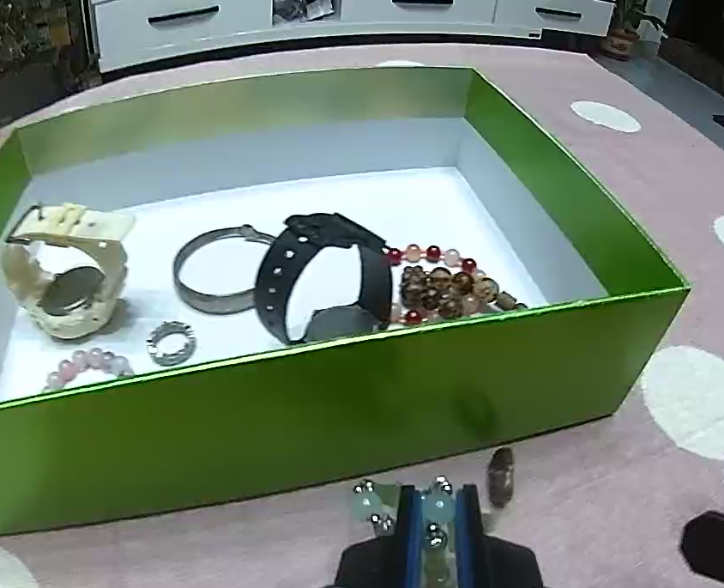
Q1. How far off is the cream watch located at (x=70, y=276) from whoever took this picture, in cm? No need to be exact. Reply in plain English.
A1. Somewhere near 23 centimeters.

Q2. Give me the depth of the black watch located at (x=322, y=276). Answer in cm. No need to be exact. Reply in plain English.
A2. Looks like 26 centimeters.

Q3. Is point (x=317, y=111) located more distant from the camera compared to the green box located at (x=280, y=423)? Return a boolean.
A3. true

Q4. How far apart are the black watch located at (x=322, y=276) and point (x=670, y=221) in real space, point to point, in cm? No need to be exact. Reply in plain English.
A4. Just about 24 centimeters.

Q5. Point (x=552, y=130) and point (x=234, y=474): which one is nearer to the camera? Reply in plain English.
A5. Closer: point (x=234, y=474)

